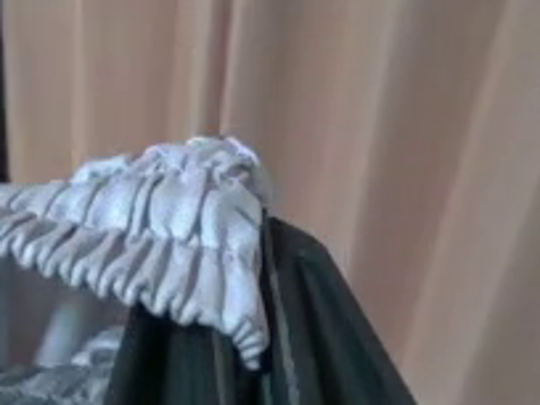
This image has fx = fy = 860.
Which is further off, the spot at pixel column 1, row 115 or the spot at pixel column 120, row 48? The spot at pixel column 120, row 48.
Say the depth of the spot at pixel column 448, row 202. Round it. Approx. 97 cm.
What's the depth to the spot at pixel column 435, row 30? Round it. Approx. 88 cm.
What's the camera's distance to the spot at pixel column 244, row 11? Round it. Approx. 97 cm.
depth of the spot at pixel column 512, row 271
Round it. Approx. 95 cm.
please estimate depth for the spot at pixel column 311, row 181
Round it. Approx. 104 cm.
Straight-line distance, the spot at pixel column 512, row 271 to the spot at pixel column 435, row 30? Round it. Approx. 27 cm.
